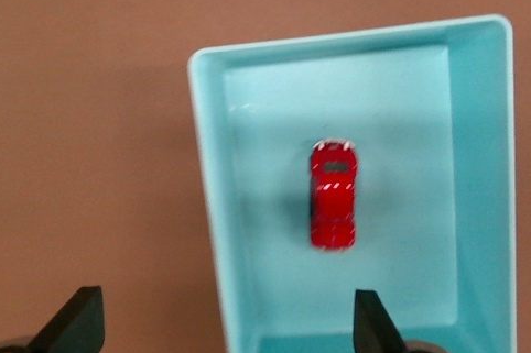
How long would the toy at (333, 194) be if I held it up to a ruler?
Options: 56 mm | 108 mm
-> 108 mm
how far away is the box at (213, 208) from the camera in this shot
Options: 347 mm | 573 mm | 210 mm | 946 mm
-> 347 mm
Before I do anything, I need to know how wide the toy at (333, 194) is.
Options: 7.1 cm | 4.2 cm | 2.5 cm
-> 4.2 cm
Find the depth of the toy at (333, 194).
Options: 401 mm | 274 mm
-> 401 mm
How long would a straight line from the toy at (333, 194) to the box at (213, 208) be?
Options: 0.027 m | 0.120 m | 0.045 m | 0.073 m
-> 0.120 m
